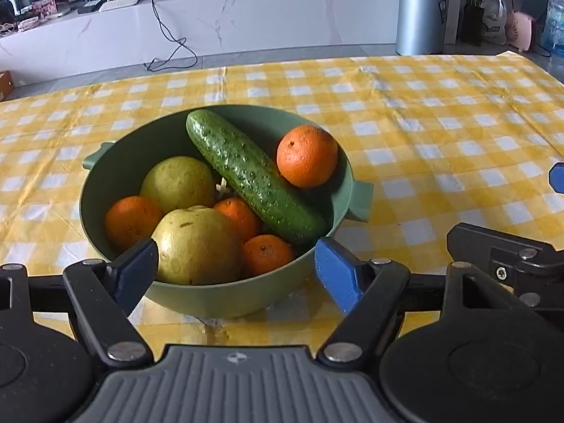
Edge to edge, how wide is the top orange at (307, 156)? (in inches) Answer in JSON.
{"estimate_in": 1.8}
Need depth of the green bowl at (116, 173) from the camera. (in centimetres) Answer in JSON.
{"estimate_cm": 29.8}
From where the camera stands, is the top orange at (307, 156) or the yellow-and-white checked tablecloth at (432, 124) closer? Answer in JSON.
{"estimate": "top orange"}
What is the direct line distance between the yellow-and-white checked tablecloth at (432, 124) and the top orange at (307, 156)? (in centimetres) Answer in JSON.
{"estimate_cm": 27.0}
